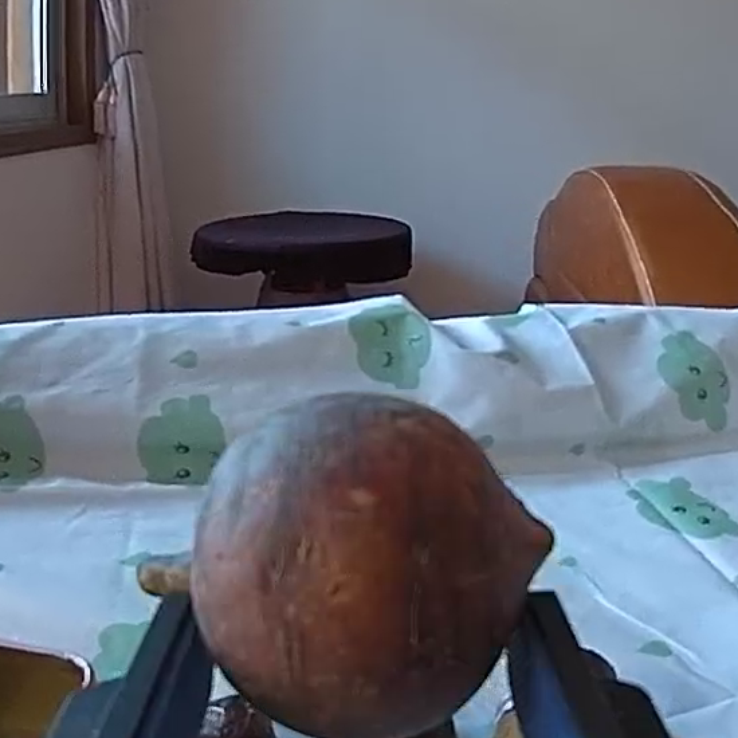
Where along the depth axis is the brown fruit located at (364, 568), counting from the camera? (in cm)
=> About 9.5 centimeters from the camera.
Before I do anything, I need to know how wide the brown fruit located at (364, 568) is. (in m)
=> Just about 0.043 meters.
